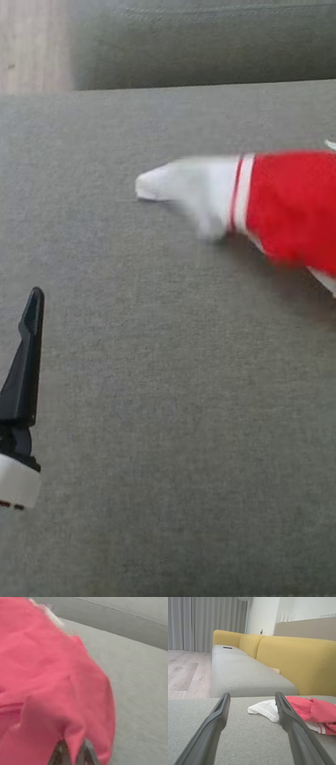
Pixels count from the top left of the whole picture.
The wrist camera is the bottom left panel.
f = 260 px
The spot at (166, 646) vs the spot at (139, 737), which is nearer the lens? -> The spot at (139, 737).
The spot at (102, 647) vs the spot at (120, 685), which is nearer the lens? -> The spot at (120, 685).
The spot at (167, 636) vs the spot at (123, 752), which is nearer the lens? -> The spot at (123, 752).
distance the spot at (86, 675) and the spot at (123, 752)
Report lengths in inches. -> 3.4 inches.
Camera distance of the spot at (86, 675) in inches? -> 6.1 inches.
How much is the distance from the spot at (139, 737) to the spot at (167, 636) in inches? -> 15.5 inches.
